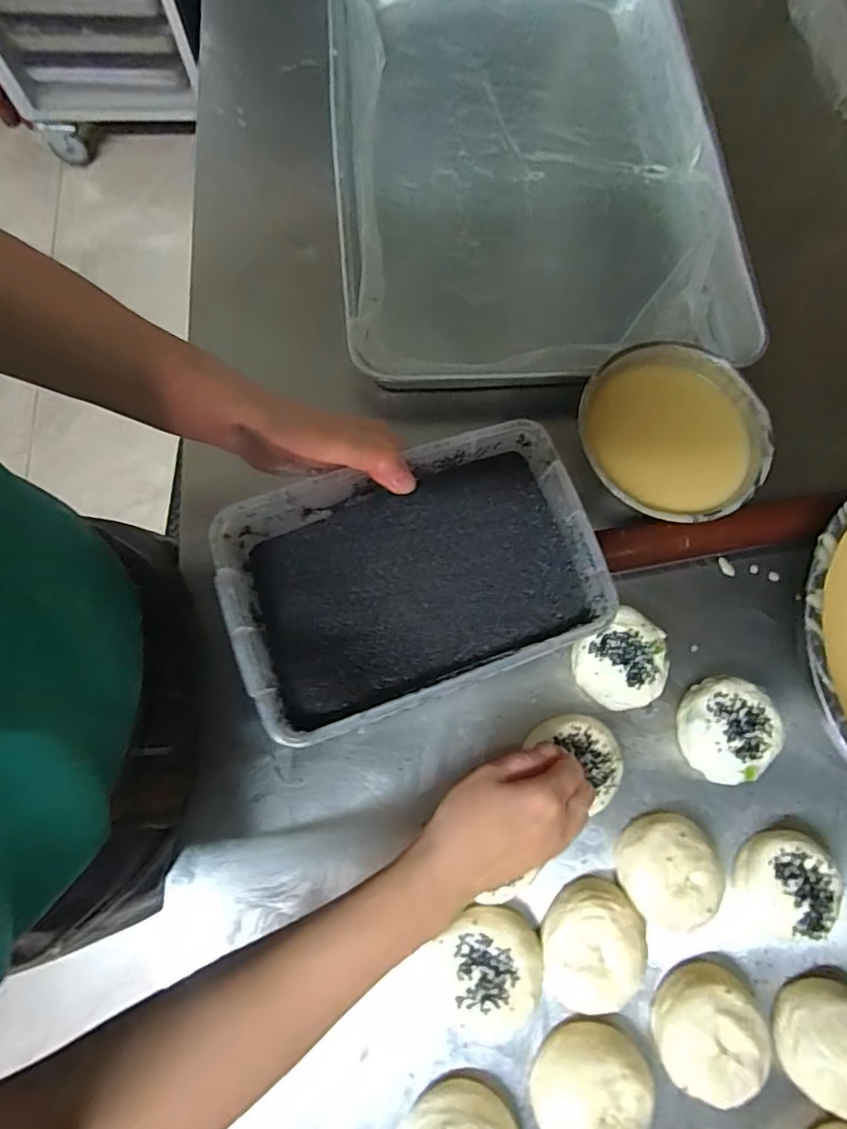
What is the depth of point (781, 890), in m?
0.423
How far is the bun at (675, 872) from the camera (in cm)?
44.2
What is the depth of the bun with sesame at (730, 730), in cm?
46.8
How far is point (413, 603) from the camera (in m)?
0.313
